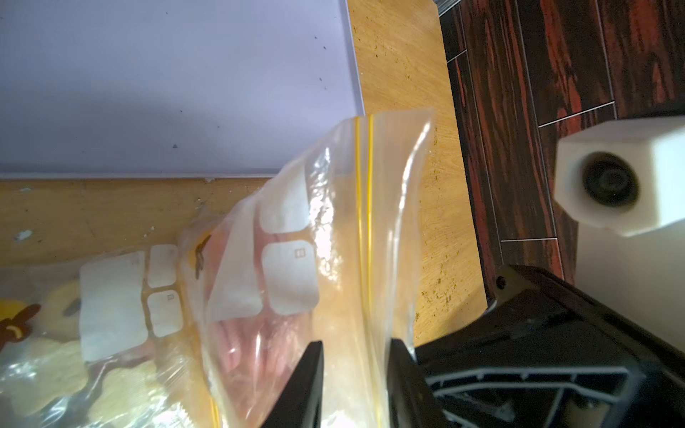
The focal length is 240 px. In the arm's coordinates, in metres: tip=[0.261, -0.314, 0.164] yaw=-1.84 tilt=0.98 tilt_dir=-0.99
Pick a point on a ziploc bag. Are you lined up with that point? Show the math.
Ziploc bag: at (101, 363)
Where the gripper would land if lowered straight down: (351, 352)
Offset right in the picture ≈ -0.070 m
Offset up in the picture ≈ -0.017 m
Picture right, in the arm's axes = (cos(yaw), sin(yaw)) = (cos(-1.84), sin(-1.84)) = (-0.266, -0.964)
Picture up, in the arm's axes = (-sin(yaw), cos(yaw)) = (0.964, -0.266)
Move = offset right * picture right + offset up * picture up = -0.070 * (-0.266, -0.964) + (-0.017) * (0.964, -0.266) = (0.002, 0.072) m
Target = tip + move = (0.261, -0.314) + (0.002, 0.072) = (0.263, -0.242) m
Distance to move = sqrt(0.002^2 + 0.072^2) = 0.072 m
Lined up (within 0.02 m)? 0.072 >= 0.02, so no
